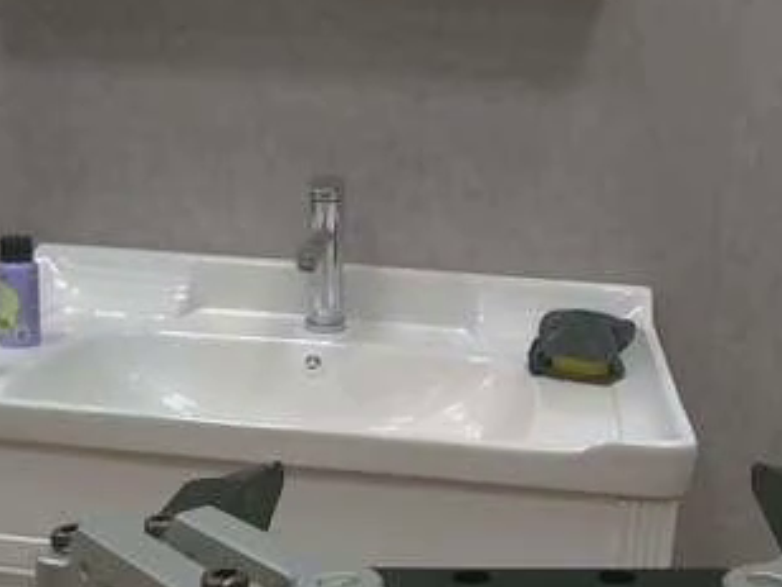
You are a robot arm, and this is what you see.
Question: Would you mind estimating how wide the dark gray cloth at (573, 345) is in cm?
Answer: approximately 9.0 cm

